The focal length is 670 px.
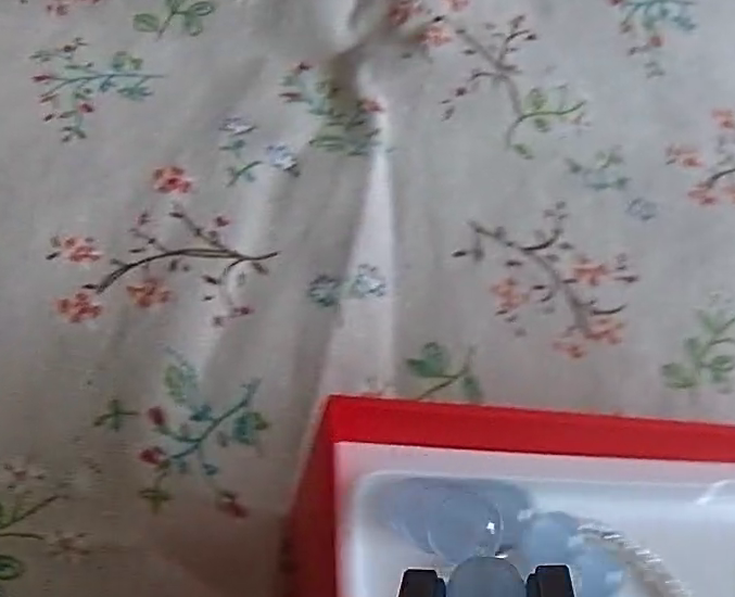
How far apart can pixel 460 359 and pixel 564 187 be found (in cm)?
8.1

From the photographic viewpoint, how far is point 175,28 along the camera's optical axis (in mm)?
274

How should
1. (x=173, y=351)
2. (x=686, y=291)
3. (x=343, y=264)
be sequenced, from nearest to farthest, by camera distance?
(x=173, y=351), (x=343, y=264), (x=686, y=291)

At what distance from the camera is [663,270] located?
0.823 feet

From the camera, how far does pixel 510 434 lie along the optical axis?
15.4cm

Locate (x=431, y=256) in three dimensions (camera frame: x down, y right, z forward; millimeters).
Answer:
(-12, 19, 234)

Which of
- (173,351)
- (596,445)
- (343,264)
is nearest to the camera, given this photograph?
(596,445)

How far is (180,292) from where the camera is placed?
0.678 feet

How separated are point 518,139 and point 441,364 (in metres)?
0.10

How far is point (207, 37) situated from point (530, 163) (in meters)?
0.12

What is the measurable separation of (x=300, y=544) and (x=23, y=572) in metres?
0.06

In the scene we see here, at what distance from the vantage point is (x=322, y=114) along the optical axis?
0.837 ft

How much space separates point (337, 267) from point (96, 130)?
8.7 cm

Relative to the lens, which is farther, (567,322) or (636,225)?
(636,225)

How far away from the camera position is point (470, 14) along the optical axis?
28.0cm

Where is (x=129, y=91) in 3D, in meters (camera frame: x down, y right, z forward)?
(-0.067, -0.078, 0.245)

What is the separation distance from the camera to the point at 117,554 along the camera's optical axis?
0.17 m

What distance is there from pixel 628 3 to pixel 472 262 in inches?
5.69

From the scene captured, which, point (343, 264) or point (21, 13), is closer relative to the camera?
point (343, 264)

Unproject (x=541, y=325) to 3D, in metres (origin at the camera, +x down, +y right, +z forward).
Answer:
(0.008, 0.051, 0.230)

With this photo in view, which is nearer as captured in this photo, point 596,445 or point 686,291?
point 596,445

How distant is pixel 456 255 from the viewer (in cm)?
23.6

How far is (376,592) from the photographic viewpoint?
0.456 feet
